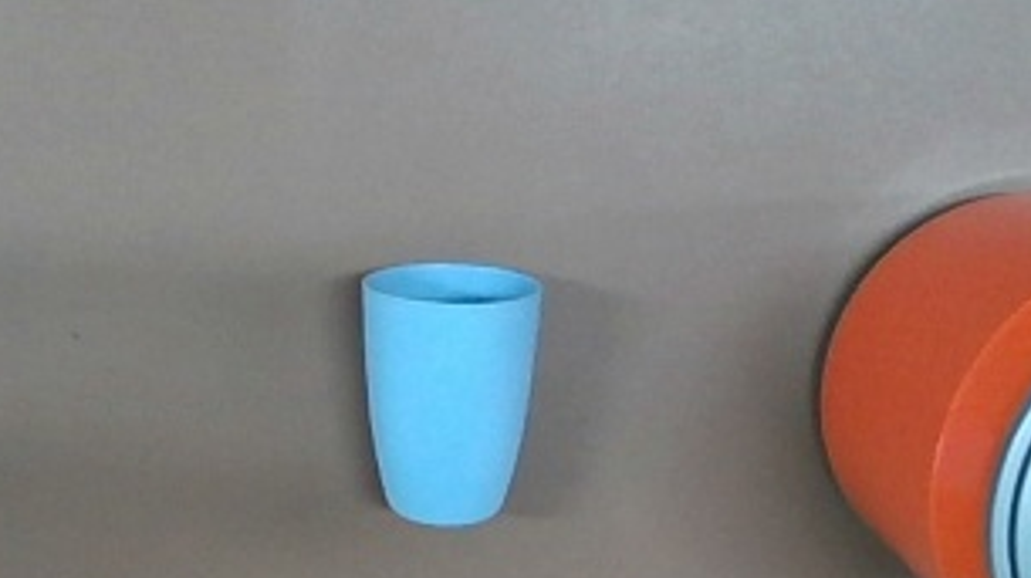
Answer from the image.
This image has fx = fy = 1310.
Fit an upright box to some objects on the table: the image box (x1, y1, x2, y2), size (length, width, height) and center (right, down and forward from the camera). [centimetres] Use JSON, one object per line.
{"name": "blue plastic cup", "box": [362, 264, 544, 527], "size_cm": [10.7, 7.3, 6.6], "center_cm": [-2.9, 4.7, 58.5]}

